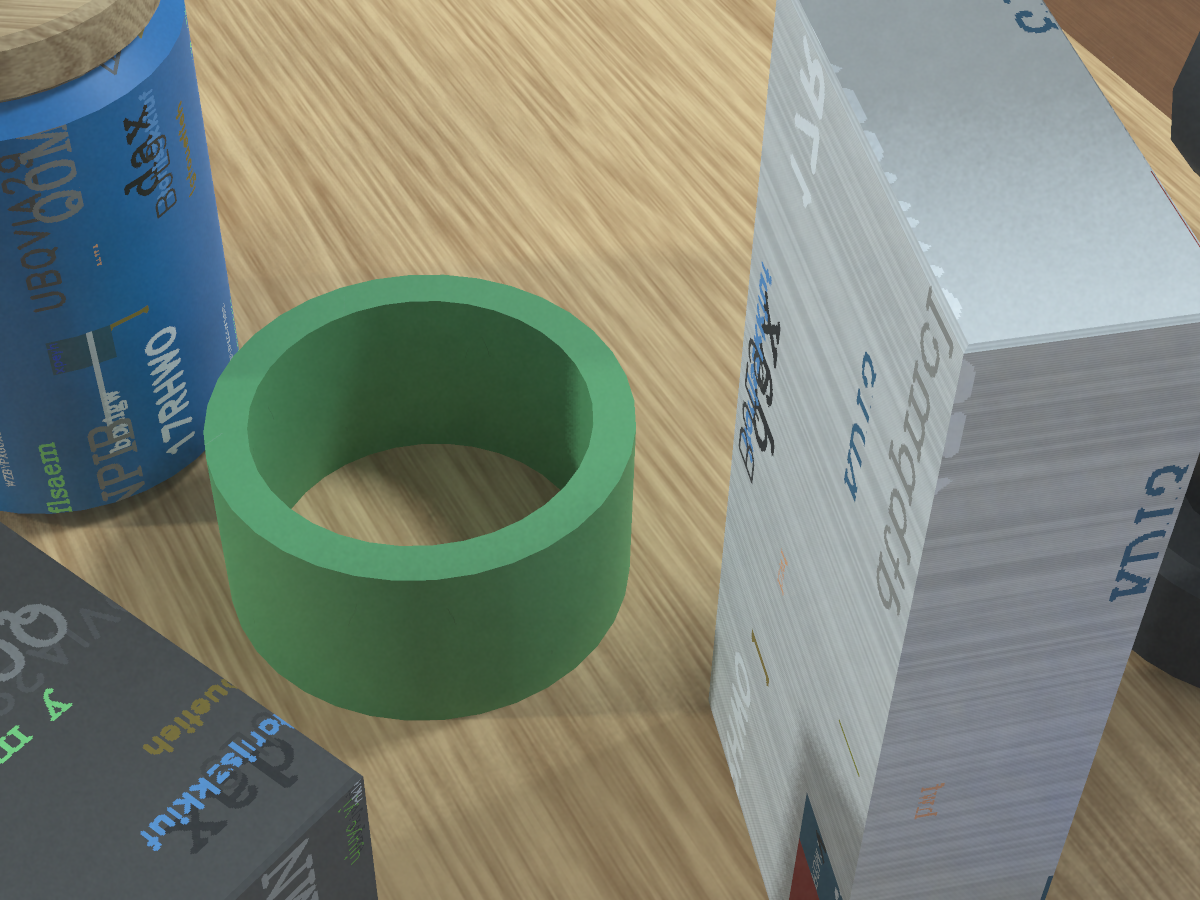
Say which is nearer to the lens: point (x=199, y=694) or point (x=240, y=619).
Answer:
point (x=199, y=694)
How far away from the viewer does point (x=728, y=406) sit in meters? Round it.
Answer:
0.50 meters
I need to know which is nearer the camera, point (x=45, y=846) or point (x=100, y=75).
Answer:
point (x=45, y=846)
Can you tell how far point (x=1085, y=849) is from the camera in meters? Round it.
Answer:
0.41 meters
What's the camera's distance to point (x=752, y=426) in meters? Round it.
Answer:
0.36 meters
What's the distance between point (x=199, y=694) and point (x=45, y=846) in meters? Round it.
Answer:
0.03 meters
